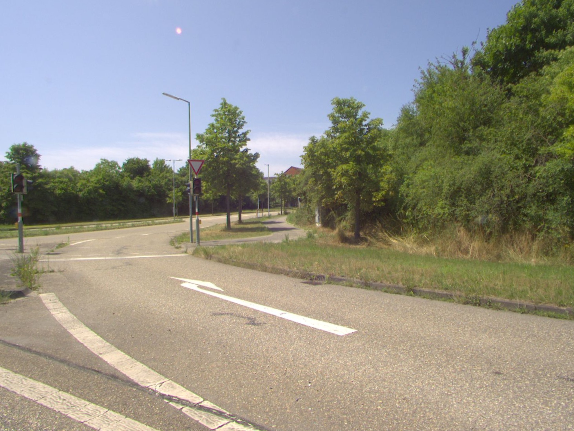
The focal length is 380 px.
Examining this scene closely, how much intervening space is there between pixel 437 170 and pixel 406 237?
303 cm

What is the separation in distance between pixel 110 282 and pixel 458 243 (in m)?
11.2

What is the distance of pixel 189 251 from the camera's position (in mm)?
15124

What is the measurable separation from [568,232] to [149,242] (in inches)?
736

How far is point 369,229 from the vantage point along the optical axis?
20.2 meters

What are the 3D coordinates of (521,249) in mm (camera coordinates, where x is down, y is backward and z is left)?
(1040, -12624, -7486)

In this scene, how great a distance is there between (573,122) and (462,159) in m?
3.39

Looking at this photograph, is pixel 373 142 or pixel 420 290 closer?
pixel 420 290

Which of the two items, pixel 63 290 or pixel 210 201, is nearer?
pixel 63 290

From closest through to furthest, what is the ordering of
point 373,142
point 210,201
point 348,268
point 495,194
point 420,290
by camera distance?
1. point 420,290
2. point 348,268
3. point 495,194
4. point 373,142
5. point 210,201

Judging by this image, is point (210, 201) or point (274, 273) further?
point (210, 201)

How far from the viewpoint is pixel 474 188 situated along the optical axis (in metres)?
14.3

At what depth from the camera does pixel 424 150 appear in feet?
68.8

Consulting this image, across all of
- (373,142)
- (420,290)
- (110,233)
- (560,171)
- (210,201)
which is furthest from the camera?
(210,201)

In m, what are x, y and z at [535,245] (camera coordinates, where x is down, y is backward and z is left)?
(0.88, -12.07, -7.56)

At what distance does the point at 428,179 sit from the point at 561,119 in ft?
14.5

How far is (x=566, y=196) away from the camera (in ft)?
46.0

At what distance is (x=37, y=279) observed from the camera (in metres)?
7.91

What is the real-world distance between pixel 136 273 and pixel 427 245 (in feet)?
34.9

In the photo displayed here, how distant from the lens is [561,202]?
12.0 m

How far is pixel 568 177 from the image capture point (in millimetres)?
11802

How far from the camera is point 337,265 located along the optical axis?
10.4m

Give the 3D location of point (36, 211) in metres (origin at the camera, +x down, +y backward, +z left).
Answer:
(-0.57, -55.49, 37.20)
